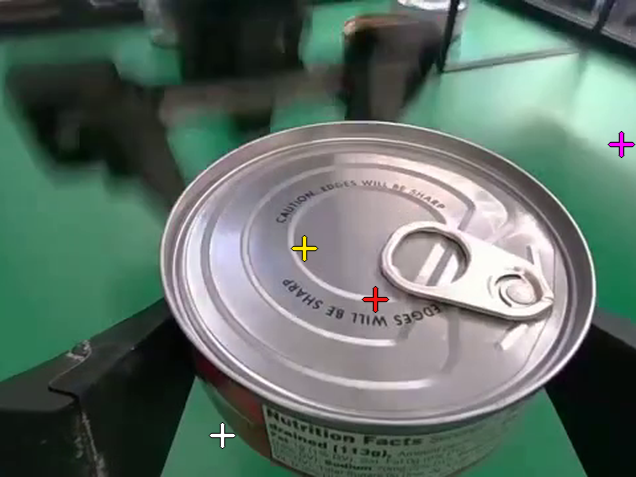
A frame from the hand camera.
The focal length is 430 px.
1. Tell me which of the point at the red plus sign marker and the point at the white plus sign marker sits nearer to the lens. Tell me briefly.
The point at the red plus sign marker, by the look of it.
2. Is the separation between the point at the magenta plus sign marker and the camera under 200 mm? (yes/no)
no
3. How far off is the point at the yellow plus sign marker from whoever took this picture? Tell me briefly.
Roughly 88 mm from the viewpoint.
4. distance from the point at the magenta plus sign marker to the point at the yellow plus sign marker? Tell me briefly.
approx 327 mm
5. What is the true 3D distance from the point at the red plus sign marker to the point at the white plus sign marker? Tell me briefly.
Roughly 108 mm.
